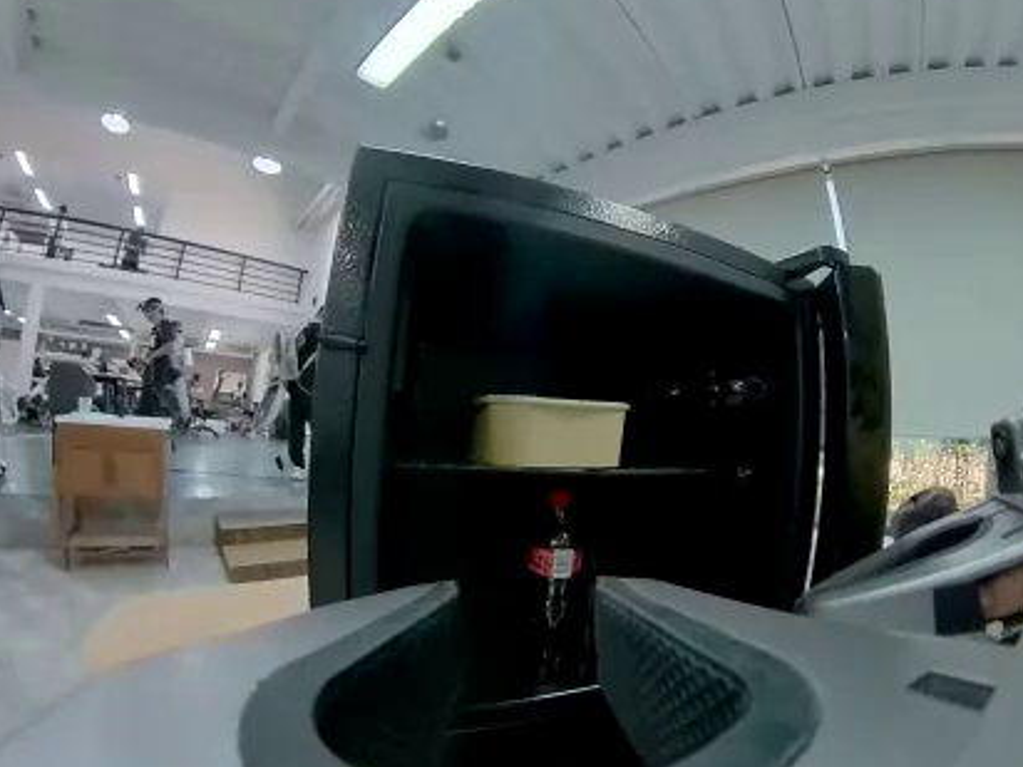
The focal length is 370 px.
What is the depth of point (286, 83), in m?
1.424
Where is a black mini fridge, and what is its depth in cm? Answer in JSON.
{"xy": [793, 410], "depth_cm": 28.1}
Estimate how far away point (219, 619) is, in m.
0.593
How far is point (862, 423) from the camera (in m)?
0.238
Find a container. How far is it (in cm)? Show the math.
Pixel: (517, 428)
Edges: (548, 465), (551, 398)
Size in the image = sqrt((551 - 548)^2 + (465 - 398)^2) = 67 px
Physical size ≈ 5.0 cm
Distance from the camera = focal length * physical size / size in the image = 370 * 5.0 / 67 = 27.6 cm
